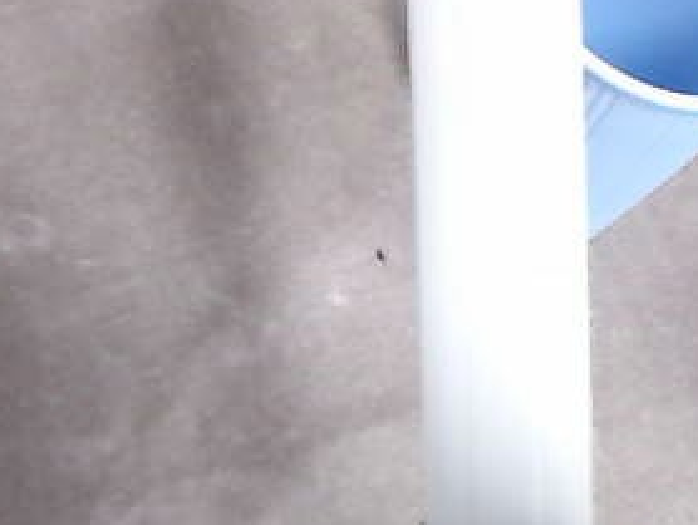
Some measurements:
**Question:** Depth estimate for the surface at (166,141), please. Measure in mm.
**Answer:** The camera is 353 millimeters from the surface at (166,141).

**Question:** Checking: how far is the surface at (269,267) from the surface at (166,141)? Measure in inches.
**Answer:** approx 1.9 inches

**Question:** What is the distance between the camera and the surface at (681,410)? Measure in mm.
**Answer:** About 345 millimeters.

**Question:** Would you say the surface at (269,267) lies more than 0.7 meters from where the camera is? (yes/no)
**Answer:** No.

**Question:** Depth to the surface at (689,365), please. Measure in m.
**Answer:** It's 0.352 meters away.

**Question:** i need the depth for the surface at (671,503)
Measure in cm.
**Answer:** I'd estimate 33.0 centimeters.

